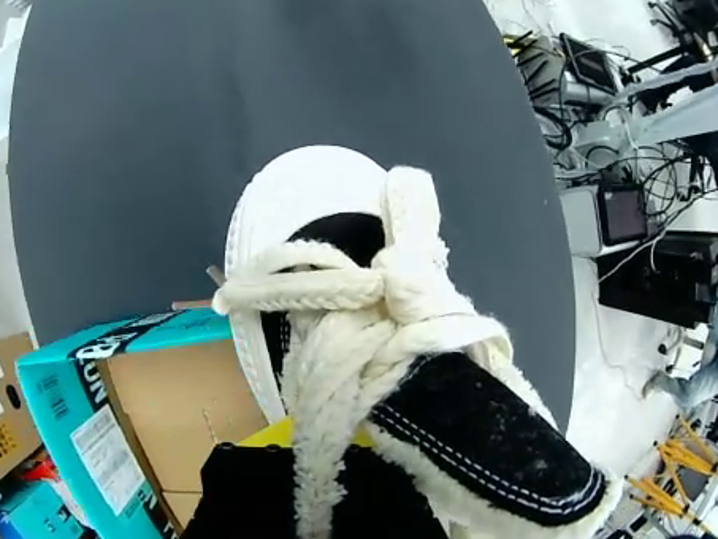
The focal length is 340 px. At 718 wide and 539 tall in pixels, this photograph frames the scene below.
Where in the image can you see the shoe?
(354, 319)

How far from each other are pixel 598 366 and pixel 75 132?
2.05 metres

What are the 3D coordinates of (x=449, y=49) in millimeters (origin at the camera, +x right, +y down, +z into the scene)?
(115, -260, 327)

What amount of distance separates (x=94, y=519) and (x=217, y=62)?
49.6 cm

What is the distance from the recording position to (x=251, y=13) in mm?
293

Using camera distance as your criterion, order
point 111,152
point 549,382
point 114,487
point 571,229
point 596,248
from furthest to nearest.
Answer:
point 571,229, point 596,248, point 549,382, point 111,152, point 114,487

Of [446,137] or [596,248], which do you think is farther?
[596,248]

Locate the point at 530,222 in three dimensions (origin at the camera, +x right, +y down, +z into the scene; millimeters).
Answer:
(201, -57, 354)

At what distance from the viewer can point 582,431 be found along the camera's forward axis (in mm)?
1415

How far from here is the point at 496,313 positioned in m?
0.36

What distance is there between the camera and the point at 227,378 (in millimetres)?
317

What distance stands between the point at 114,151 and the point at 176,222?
12.3cm

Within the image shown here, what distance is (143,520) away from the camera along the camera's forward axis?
0.24 meters

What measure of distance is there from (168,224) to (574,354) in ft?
1.71

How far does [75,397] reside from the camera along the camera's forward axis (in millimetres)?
219

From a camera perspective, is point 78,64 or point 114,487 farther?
point 78,64

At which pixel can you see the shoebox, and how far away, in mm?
[89,406], 236 mm

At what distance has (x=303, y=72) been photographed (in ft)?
1.01

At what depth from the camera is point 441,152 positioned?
0.33 m
